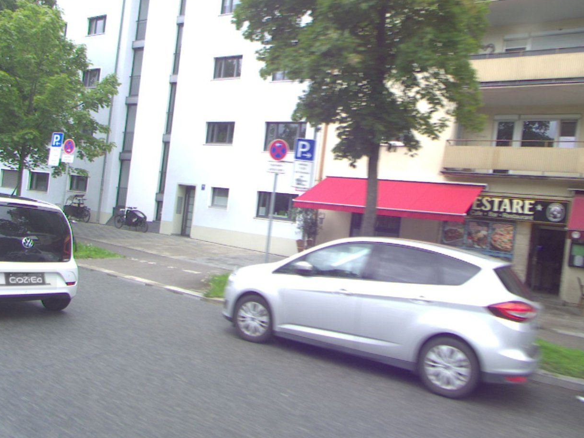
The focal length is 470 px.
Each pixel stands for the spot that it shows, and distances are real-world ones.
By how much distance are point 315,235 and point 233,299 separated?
11.9 metres

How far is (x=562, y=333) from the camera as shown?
8.88 m

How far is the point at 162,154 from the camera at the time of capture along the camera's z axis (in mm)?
24183

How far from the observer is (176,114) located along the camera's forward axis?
75.9 feet

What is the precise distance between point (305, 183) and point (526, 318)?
5.38 m

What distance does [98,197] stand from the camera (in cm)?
2595

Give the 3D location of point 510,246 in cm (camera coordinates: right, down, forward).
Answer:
(701, 85, 1471)

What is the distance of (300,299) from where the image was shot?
5.96m

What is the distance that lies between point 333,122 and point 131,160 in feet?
60.7

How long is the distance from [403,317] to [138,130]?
22.6m

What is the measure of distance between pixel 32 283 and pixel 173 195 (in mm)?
17629

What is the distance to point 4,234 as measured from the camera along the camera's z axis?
5427 millimetres

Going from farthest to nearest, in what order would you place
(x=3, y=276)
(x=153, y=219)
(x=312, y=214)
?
(x=153, y=219)
(x=312, y=214)
(x=3, y=276)

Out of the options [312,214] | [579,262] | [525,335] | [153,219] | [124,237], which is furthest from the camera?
[153,219]

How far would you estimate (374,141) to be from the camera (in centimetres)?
811

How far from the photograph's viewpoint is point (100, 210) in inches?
1012

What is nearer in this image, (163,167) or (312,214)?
(312,214)

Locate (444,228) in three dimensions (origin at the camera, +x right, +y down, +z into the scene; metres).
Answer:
(5.25, 0.32, 15.93)

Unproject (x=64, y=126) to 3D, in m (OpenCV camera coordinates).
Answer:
(-7.28, -2.84, 15.69)

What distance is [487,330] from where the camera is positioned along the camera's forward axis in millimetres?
4820

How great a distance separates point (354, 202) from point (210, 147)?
358 inches

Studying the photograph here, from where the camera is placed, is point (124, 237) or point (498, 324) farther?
point (124, 237)

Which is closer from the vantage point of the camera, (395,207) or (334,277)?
(334,277)
